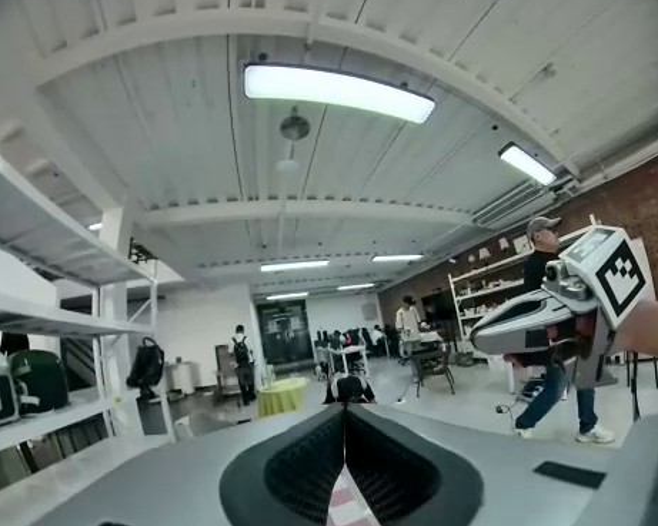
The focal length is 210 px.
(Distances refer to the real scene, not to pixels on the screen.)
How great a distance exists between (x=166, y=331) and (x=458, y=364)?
6.62m

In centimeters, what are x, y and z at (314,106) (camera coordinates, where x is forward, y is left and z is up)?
(160.4, 12.7, 128.7)

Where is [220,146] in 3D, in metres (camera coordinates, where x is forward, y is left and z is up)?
(1.778, 0.976, 1.079)

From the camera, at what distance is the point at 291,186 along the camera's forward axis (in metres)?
2.55

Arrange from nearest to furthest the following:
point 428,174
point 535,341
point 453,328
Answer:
point 535,341 < point 428,174 < point 453,328

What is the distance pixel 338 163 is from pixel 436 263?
12.104 feet

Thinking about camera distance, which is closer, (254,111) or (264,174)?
(254,111)

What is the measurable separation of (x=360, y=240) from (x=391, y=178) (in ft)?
5.90

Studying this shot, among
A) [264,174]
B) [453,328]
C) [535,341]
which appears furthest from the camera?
[453,328]

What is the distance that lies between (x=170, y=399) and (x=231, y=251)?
138.57 inches

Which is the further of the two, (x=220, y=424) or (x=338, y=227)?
(x=338, y=227)

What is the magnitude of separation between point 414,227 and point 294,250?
2.39 meters

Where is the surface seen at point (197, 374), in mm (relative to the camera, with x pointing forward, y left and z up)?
(4033, 3004, -2399)

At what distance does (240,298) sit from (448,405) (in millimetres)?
4636

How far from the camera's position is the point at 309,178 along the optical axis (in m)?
2.48

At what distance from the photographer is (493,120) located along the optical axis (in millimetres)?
1705

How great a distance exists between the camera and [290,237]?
3.75 metres

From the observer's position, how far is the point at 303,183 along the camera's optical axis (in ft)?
8.32

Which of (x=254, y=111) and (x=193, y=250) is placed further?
(x=193, y=250)

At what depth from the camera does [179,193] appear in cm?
217.8

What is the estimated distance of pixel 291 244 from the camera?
13.282ft

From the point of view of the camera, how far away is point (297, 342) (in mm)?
4906

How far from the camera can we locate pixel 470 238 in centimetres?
432.4
